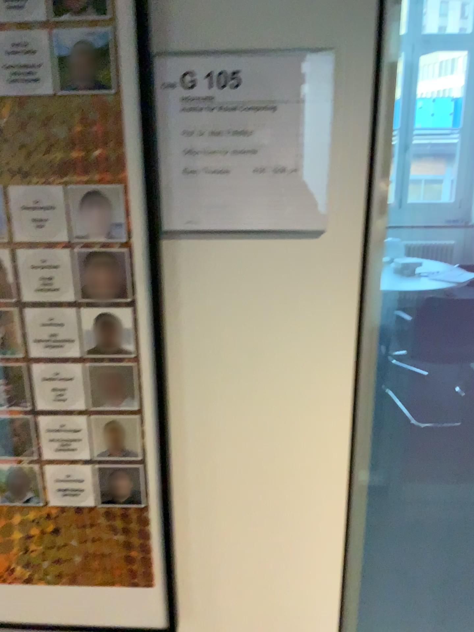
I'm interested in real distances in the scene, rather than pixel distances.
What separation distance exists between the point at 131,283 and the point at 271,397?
0.26 m

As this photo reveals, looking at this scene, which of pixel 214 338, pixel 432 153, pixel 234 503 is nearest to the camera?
pixel 214 338

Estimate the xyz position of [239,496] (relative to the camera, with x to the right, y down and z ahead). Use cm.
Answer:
(1, 29, 81)

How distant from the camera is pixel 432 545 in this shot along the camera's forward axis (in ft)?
7.41

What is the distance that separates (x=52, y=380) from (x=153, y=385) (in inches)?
5.5

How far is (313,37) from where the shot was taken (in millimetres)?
620

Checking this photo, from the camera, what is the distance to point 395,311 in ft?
11.4

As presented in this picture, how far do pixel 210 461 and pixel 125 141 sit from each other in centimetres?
47

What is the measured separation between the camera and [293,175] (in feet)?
2.18

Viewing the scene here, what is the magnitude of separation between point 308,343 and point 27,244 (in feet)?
1.31

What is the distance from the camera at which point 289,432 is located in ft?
2.54

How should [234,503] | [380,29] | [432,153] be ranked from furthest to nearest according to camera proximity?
[432,153]
[234,503]
[380,29]

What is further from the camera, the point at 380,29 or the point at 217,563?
the point at 217,563

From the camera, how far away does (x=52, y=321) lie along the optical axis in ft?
2.35

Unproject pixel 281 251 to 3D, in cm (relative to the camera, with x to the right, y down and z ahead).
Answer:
(6, -8, 70)

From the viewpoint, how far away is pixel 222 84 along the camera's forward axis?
2.09 ft

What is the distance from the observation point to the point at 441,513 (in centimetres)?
245

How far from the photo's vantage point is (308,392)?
0.76 metres

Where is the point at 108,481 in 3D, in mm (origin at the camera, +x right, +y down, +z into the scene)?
(-189, 255, 783)

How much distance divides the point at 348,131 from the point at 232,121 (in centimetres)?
14

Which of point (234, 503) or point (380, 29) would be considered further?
point (234, 503)

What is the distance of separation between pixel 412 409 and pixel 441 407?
7.8 inches
